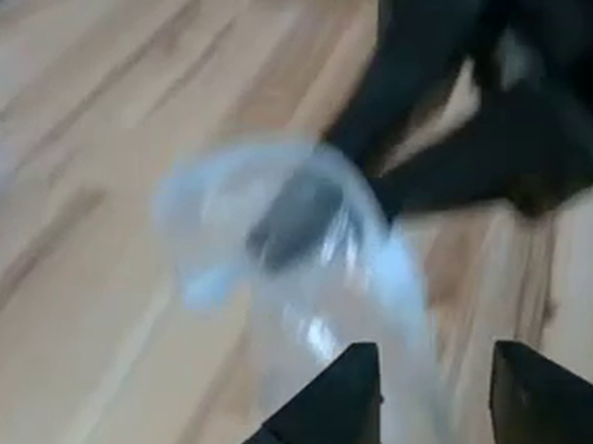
Q1. depth of the surface at column 507, row 65
I need it in centimeters. Leave out the unit.
A1. 16.4

Q2. I want to know how far the surface at column 488, row 139 is from the camera. I need it in centimeters. Leave out the unit.
A2. 15.4

Q3. How long would a straight line from the surface at column 587, row 395 to the surface at column 575, row 325 be (centimeters)? Leave out the unit.
A3. 24.5

Q4. Which is nearer to us in this shot, the surface at column 149, row 180 or the surface at column 587, row 395?
A4. surface at column 587, row 395

Q5. How far is the surface at column 575, row 325 from me, looking through this camera (centimeters)? Leave out the unit.
A5. 30.2

Q6. Could you check which is nearer to the camera, the surface at column 573, row 252 or the surface at column 141, row 434?
A6. surface at column 141, row 434

